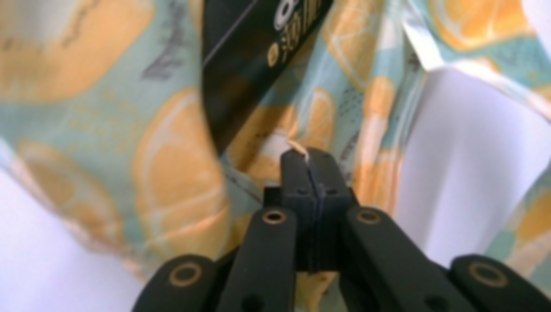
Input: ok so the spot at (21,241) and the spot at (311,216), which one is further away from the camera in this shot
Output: The spot at (21,241)
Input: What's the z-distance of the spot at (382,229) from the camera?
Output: 2.7 inches
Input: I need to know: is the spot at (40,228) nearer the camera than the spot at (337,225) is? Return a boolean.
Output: False
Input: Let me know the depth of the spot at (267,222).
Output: 2.8 inches
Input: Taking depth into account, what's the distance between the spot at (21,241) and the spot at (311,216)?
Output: 10.1 inches
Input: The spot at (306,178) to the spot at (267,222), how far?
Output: 1.0 inches
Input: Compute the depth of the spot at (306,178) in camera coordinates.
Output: 3.5 inches
